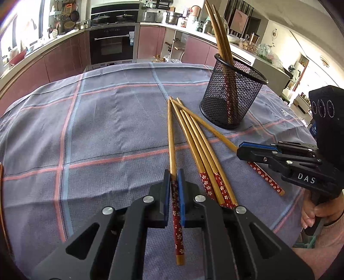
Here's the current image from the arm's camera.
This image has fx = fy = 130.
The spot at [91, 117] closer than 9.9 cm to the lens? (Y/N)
N
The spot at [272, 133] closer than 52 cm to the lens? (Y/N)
Y
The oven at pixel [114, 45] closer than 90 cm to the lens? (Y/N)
N
